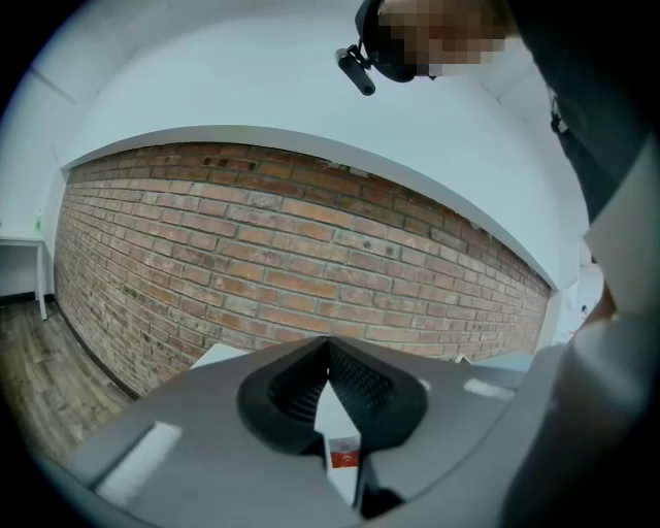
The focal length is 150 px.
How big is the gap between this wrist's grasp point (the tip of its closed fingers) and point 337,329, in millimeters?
406

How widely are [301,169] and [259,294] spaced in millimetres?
418

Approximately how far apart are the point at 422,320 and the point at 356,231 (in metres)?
0.419

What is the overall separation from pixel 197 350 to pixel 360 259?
66.2 cm

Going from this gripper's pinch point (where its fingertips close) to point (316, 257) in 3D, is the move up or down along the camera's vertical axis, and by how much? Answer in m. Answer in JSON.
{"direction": "up", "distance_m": 0.073}

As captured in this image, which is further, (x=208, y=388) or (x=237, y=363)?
(x=237, y=363)

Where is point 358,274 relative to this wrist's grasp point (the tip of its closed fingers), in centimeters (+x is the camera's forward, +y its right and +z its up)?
(37.7, 8.1, 1.8)

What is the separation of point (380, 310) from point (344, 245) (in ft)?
0.816

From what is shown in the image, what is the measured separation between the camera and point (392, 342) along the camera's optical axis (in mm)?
512

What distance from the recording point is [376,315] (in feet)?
1.639

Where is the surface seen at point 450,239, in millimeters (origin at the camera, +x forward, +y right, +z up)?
(534, 482, 97)

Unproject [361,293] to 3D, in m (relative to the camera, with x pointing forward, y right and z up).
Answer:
(0.490, 0.100, -0.095)

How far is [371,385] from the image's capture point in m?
0.063

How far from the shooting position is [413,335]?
0.522 m

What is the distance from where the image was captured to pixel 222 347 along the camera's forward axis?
41.1 cm

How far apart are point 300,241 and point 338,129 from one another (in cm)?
33.0

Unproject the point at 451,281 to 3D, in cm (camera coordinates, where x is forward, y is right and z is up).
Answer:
(54.0, 49.2, -7.0)

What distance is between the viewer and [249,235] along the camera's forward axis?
1.443 feet

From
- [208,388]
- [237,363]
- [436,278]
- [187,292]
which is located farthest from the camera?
[436,278]

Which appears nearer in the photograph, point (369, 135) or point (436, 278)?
point (369, 135)

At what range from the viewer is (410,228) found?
0.507 m

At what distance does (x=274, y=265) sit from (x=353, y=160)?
386 mm

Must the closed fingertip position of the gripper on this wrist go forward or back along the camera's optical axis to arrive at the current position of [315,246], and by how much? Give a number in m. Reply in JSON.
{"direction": "forward", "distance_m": 0.357}

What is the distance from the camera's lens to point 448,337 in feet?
1.802

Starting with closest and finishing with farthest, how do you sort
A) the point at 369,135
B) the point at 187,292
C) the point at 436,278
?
the point at 369,135, the point at 187,292, the point at 436,278

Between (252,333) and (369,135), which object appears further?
(252,333)

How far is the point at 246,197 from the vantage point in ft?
1.426
